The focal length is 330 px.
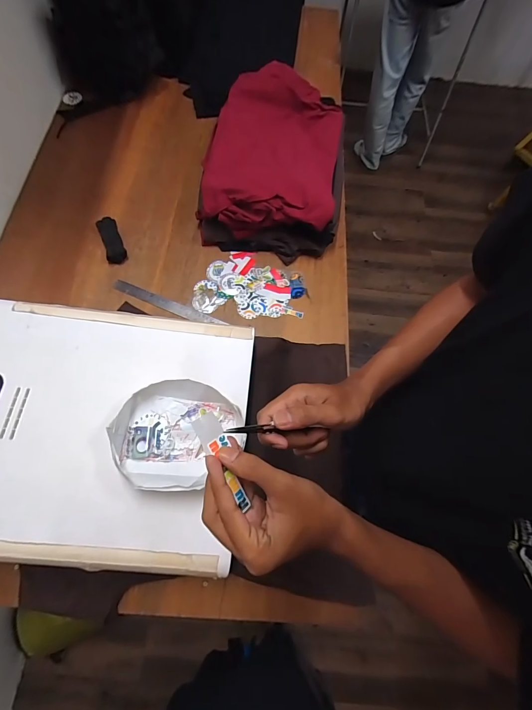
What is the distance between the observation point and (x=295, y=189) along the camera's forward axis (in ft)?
3.042

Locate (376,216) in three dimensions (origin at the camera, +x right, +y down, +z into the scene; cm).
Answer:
(66.0, -82.9, 198.6)

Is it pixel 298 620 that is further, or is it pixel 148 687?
pixel 148 687

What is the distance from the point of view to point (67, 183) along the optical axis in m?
0.875

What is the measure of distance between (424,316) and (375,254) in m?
1.604

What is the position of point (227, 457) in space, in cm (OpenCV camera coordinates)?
(-3.4, 8.9, 28.9)

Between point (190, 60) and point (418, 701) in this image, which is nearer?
point (190, 60)

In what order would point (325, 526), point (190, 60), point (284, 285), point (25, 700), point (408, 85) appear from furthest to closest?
point (408, 85)
point (25, 700)
point (190, 60)
point (284, 285)
point (325, 526)

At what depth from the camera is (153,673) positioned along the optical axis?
1.192 metres

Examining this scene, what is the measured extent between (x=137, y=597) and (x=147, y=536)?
0.206 m

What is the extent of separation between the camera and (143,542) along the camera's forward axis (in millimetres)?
483

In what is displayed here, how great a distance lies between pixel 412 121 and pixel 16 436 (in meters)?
2.661

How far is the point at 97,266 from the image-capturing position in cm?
83.1

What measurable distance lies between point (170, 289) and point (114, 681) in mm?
1403

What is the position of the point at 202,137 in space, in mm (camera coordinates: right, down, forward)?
(-195, -668, 1020)

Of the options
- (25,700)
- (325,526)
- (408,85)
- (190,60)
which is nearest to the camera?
(325,526)

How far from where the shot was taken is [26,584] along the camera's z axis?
1.911 feet

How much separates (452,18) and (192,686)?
9.002 feet

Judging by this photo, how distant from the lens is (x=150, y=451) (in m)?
0.516

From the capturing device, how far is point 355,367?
1576mm

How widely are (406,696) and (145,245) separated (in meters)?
1.715

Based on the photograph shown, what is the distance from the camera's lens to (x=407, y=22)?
4.896 feet

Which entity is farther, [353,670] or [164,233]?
[353,670]
